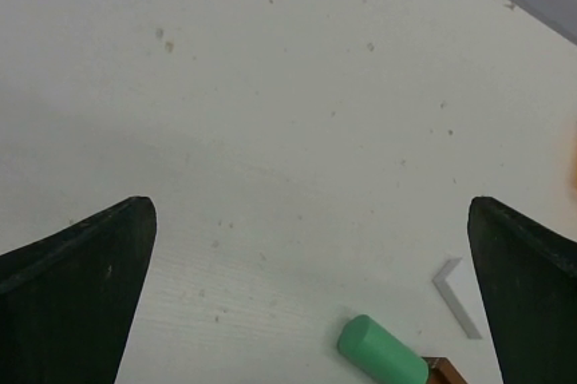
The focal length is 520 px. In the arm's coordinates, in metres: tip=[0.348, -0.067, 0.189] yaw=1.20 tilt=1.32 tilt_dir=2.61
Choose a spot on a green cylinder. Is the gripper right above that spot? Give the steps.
Green cylinder: pixel (383, 353)
Going straight down, the gripper lands at: (144, 310)
Gap right in the picture ≈ 0.150 m
Gap up in the picture ≈ -0.019 m
Picture right, in the arm's axes = (cos(yaw), sin(yaw)) = (cos(1.20), sin(1.20)) = (0.362, 0.932)
Picture up, in the arm's axes = (-sin(yaw), cos(yaw)) = (-0.932, 0.362)
Move = gap right × picture right + gap up × picture up = 0.150 × (0.362, 0.932) + (-0.019) × (-0.932, 0.362) = (0.072, 0.133) m
New position = tip + move = (0.348, -0.067) + (0.072, 0.133) = (0.420, 0.066) m
Length of the move = √(0.072² + 0.133²) = 0.151 m
Lined up (within 0.02 m)? 0.151 ≥ 0.02, so no
